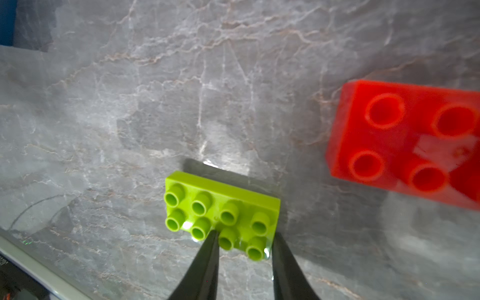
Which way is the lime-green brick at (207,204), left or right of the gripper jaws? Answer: For alignment with the lime-green brick at (207,204), the direction of travel is left.
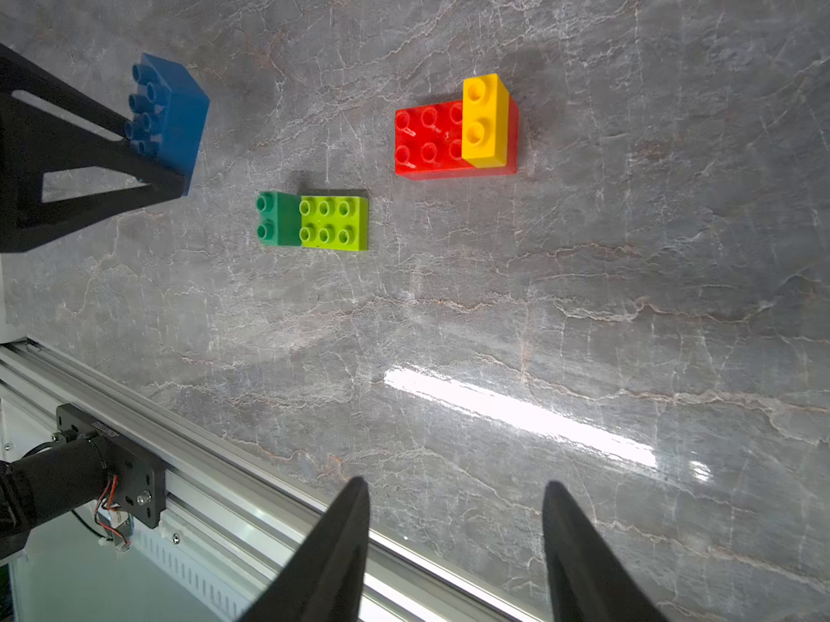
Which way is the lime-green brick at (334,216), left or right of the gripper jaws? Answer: For alignment with the lime-green brick at (334,216), the direction of travel is left.
